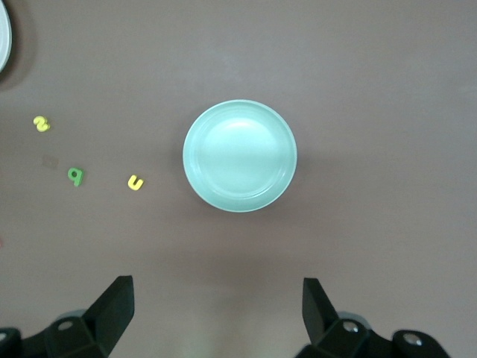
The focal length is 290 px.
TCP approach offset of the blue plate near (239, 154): 370 mm
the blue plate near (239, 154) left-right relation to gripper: Right
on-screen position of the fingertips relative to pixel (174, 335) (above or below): Above
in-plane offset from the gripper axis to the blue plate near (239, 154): Right: 13 mm, up: 63 mm
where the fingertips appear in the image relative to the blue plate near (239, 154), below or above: Below
